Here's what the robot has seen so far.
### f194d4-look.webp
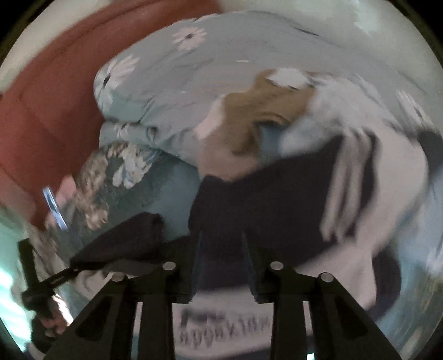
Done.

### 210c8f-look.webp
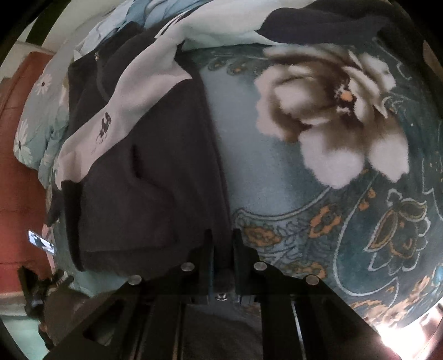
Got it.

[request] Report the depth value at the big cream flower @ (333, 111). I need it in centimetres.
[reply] 10.0 centimeters
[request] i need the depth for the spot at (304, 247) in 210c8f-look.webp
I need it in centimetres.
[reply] 10.8 centimeters
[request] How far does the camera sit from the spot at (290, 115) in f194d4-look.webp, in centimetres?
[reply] 21.4 centimeters
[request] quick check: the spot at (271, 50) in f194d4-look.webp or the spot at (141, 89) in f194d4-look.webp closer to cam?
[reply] the spot at (141, 89) in f194d4-look.webp
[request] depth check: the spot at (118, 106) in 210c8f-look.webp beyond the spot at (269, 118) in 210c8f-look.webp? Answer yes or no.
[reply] yes
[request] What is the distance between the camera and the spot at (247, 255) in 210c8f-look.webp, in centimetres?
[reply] 9.0 centimeters
